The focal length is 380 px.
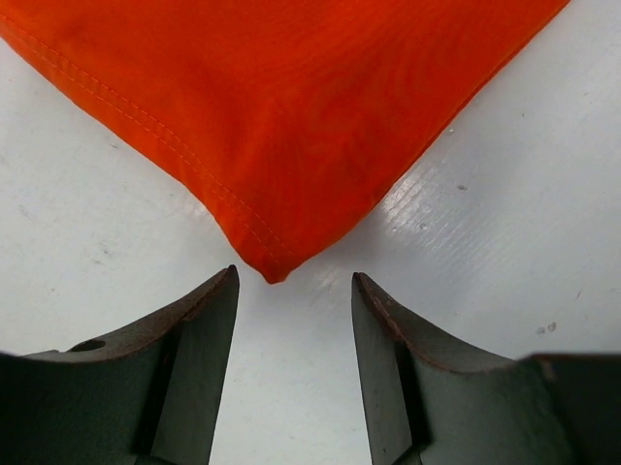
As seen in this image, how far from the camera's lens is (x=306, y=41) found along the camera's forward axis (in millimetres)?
141

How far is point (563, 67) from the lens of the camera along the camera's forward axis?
142 millimetres

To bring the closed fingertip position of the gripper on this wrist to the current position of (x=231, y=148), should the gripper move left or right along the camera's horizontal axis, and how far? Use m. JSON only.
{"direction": "left", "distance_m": 0.026}

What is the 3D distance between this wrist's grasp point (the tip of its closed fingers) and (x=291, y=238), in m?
0.02

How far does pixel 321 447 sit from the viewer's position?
0.21 meters

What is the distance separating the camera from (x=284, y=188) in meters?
0.15

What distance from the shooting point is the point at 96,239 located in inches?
6.99

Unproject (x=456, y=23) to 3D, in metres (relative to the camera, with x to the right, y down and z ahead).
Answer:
(0.054, -0.077, 0.137)

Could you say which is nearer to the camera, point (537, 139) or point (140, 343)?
point (140, 343)

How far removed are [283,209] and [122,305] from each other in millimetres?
100

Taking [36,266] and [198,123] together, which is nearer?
[198,123]

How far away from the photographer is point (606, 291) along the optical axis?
6.77 inches

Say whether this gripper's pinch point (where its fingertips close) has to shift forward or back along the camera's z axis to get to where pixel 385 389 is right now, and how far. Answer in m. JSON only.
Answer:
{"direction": "back", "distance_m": 0.064}

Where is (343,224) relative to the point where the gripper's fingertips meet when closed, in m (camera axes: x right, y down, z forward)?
(0.020, -0.022, 0.011)

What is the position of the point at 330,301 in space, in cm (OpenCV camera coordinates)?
(1.0, 3.2, 18.2)

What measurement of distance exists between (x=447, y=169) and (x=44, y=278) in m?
0.20

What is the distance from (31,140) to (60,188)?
0.02 metres

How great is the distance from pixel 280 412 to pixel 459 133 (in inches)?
6.57

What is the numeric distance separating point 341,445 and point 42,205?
0.20m

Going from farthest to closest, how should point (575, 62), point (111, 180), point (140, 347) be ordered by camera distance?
point (111, 180)
point (575, 62)
point (140, 347)

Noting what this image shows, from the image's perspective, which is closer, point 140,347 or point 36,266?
point 140,347

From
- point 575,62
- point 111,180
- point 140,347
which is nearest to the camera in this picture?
point 140,347

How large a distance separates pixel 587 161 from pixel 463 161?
0.05m

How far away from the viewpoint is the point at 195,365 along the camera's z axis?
0.316ft

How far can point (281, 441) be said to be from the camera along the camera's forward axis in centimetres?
21.4

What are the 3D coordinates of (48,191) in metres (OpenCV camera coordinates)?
(-0.118, -0.020, 0.170)

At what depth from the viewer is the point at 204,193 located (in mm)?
160
